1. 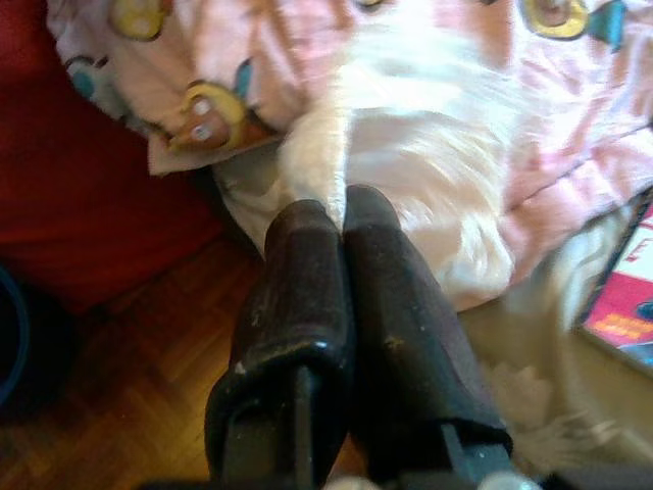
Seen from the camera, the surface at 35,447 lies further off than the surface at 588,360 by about 0.520 meters.
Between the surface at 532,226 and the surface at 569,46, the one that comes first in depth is the surface at 532,226.
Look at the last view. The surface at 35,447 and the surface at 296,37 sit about 0.908 meters from each other.
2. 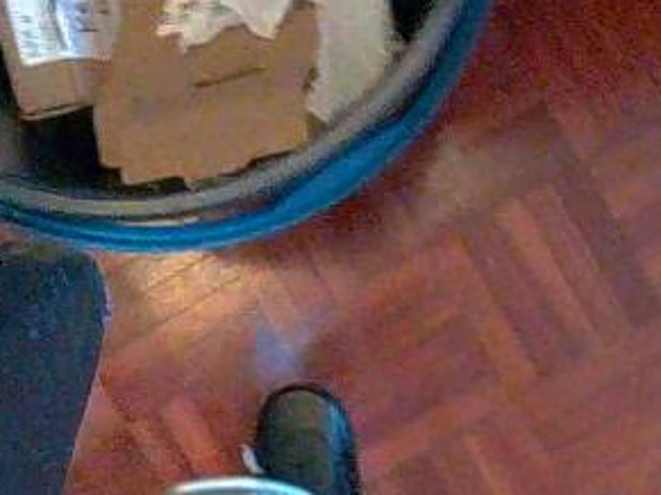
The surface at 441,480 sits 0.625 meters from the camera.
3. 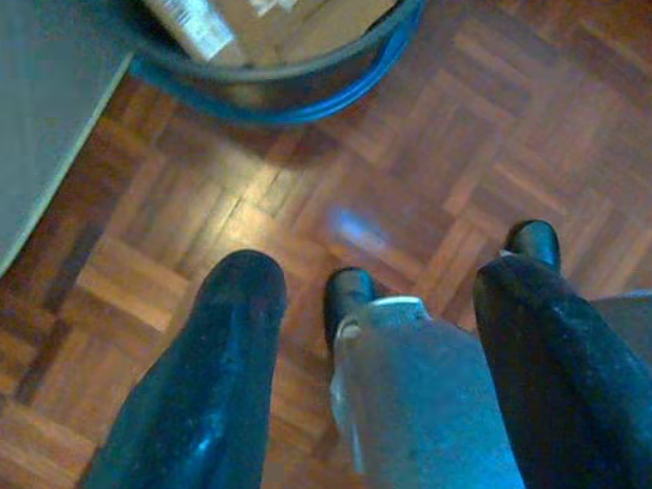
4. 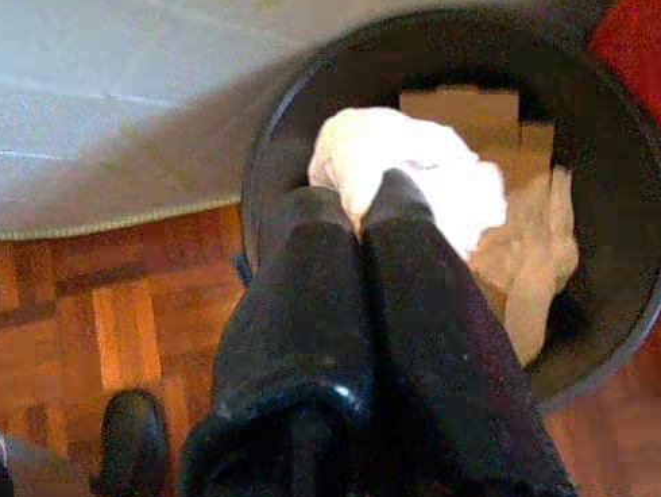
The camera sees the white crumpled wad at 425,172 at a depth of 0.108 meters.
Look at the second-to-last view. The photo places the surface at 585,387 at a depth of 0.060 meters.
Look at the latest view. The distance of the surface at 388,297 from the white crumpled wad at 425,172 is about 0.052 meters.
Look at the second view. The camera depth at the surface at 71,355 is 0.093 meters.
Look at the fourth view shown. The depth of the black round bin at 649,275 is 0.353 meters.
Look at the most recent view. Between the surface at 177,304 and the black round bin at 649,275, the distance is 0.522 meters.
